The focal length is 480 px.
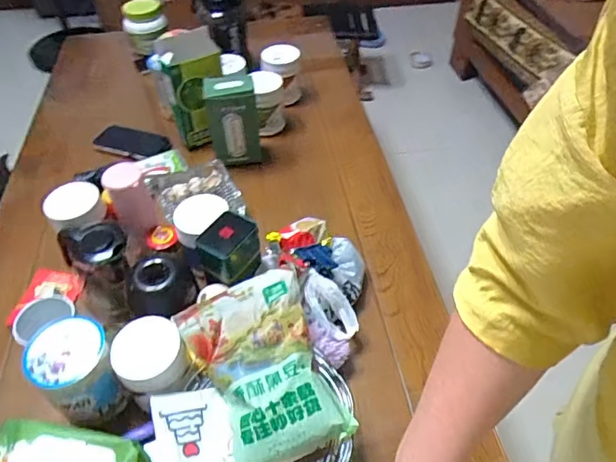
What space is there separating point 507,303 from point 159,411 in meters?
0.450

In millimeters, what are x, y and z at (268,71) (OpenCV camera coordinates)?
(-92, -371, 1109)

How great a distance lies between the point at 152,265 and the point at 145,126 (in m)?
1.023

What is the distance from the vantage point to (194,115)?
1.029 m

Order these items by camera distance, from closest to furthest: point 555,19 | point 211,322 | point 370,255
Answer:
point 211,322
point 370,255
point 555,19

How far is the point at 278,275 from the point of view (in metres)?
0.683

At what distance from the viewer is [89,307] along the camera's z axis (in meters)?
0.787

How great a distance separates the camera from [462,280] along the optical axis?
1.221 ft

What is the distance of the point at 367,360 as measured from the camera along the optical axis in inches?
28.91

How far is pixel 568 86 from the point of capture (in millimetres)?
251

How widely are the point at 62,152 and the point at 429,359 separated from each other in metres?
0.883

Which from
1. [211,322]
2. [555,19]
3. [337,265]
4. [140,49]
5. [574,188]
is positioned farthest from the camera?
[555,19]

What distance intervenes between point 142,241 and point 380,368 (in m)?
0.436

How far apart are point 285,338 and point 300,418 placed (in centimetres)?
10.2

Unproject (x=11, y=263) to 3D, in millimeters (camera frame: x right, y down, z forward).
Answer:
(-595, 66, 953)

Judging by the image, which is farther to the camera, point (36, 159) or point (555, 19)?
point (555, 19)

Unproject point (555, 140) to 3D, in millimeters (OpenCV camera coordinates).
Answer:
(134, -49, 259)

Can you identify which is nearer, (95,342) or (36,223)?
(95,342)

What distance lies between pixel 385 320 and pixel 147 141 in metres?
0.692

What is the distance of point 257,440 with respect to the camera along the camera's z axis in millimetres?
567

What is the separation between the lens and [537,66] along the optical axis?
1.614 metres

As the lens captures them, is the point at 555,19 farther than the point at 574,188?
Yes

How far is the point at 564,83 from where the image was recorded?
25.9 cm
